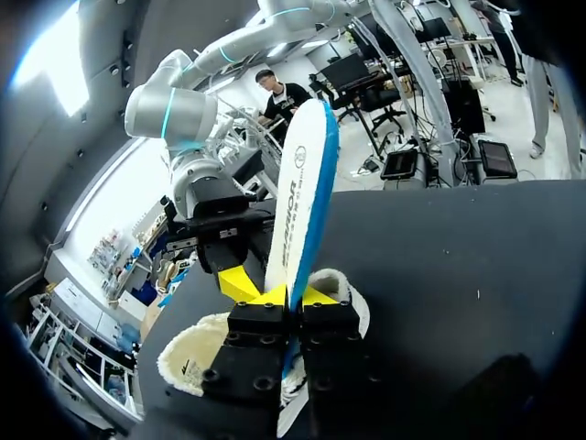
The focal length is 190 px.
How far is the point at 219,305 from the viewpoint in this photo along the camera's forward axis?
1.008 feet

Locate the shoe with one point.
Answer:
(197, 352)

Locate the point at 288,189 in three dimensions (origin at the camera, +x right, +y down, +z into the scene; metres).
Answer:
(-0.003, -0.014, 0.100)

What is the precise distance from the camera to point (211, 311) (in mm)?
310

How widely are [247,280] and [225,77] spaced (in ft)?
19.130

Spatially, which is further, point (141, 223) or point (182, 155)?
point (141, 223)

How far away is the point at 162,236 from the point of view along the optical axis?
10.439 feet

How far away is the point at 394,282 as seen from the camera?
6.58 inches

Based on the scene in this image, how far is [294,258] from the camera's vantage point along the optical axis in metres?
0.093

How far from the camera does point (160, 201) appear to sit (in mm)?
3045

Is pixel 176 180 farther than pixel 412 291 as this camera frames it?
Yes

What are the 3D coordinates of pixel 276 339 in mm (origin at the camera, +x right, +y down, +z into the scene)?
(-8, 50, 67)

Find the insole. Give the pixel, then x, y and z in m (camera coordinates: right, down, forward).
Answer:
(307,183), at (0.005, -0.014, 0.082)

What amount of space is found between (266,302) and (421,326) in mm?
136

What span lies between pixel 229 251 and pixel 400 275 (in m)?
0.167

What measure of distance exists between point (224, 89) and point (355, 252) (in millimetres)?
5715

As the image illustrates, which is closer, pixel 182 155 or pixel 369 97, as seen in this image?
pixel 182 155

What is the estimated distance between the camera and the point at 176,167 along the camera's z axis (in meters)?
0.266

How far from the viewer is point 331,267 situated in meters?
0.232
